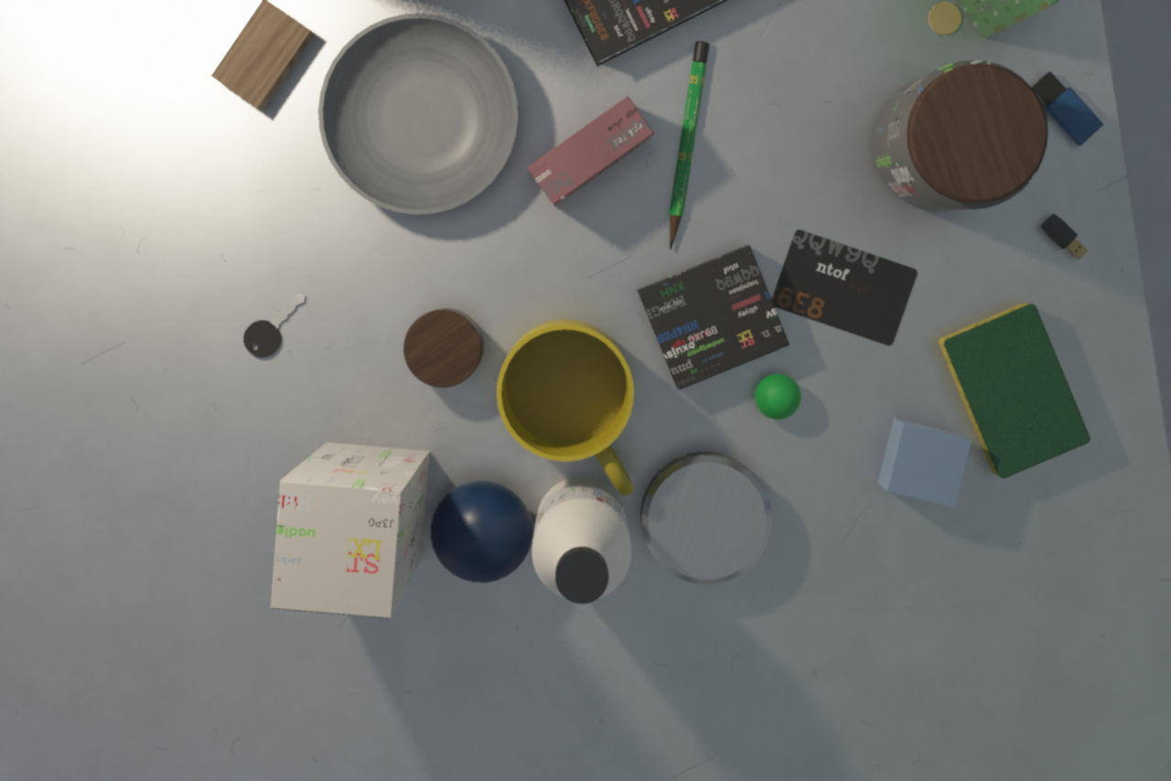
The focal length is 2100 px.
Is the key at (269, 331) less than 3 metres out from the lens? Yes or no? Answer: yes
Hey, which is nearer the camera, the mug at (568, 395) or the point at (1154, 300)? Answer: The mug at (568, 395) is the nearer one.
How far off is the can at (705, 518) from whoever took this picture? Answer: Depth: 1.37 metres.
What's the distance to the box at (349, 530) from the camera position? Answer: Roughly 1.18 metres from the viewpoint.
Range to the point at (425, 166)? Answer: Maybe 1.38 metres.
In the actual world, the can at (705, 518) is how far from the point at (987, 410)? Answer: It comes to 0.20 metres.
From this vantage point, how far off is the point at (469, 104)? Answer: Estimated at 1.38 metres.
The point at (987, 410) is how far from the camera? Answer: About 1.37 metres.
